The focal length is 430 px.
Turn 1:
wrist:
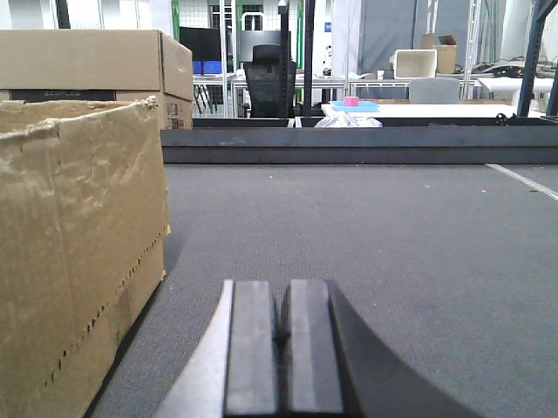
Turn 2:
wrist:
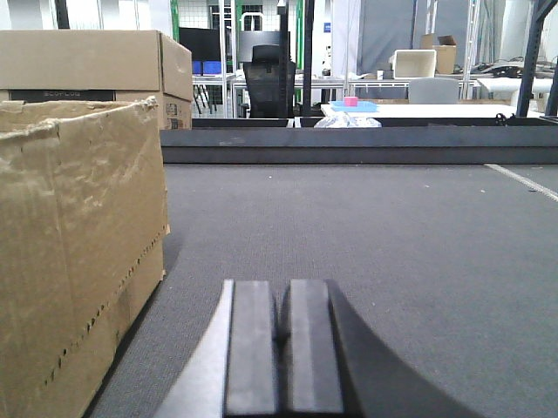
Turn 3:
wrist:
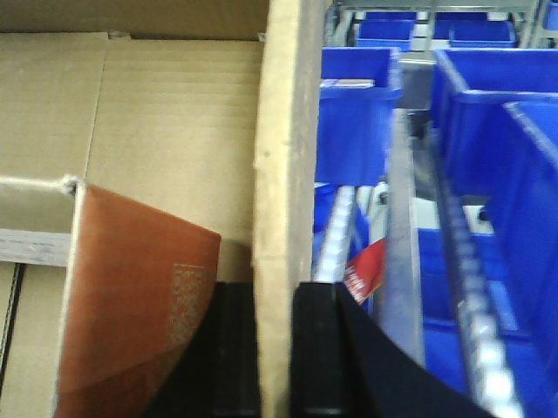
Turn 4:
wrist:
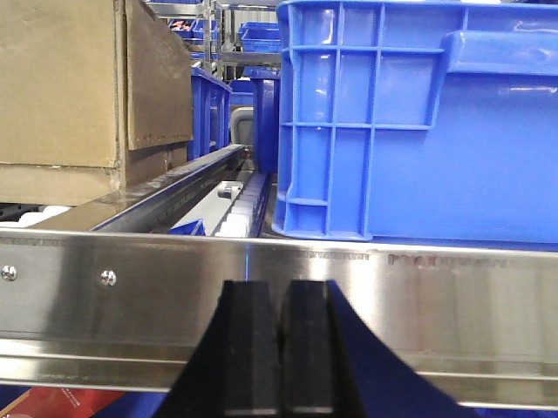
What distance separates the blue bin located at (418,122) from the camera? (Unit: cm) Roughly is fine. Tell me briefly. Maybe 28 centimetres.
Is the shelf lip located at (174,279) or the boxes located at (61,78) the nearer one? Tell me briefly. The shelf lip, by the look of it.
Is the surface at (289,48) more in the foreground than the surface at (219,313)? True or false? False
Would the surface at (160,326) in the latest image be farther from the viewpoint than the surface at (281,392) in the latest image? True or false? True
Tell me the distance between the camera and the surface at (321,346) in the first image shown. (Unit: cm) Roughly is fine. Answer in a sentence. The surface at (321,346) in the first image shown sits about 9 centimetres away.
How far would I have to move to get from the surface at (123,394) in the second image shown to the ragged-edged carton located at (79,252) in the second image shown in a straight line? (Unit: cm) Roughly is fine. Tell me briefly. Just about 10 centimetres.
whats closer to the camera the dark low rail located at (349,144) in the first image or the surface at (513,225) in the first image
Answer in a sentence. The surface at (513,225) in the first image sits closer.
